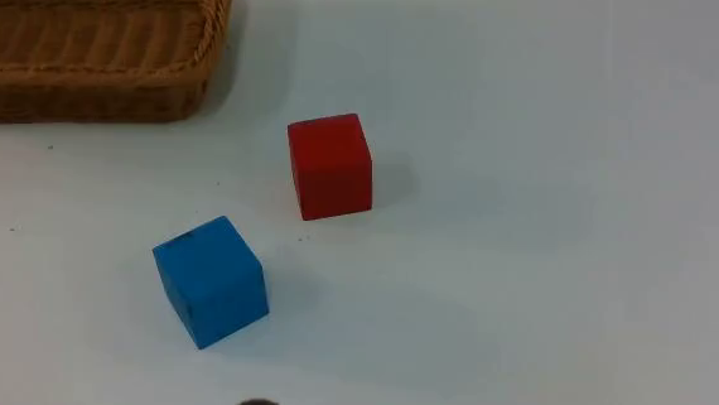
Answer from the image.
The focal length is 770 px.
Operator: will need to grip the red cube at column 331, row 157, how wide is it
No need to be exact.
Robot: 5 centimetres
Operator: How far away from the viewer does the blue cube at column 210, row 271 sit? No need to be exact.
Robot: 45 centimetres
Operator: how wide the blue cube at column 210, row 271 is? No need to be exact.
Robot: 6 centimetres
Operator: What's the z-distance of the basket at column 61, row 28 from the camera? No need to be exact.
Robot: 68 centimetres
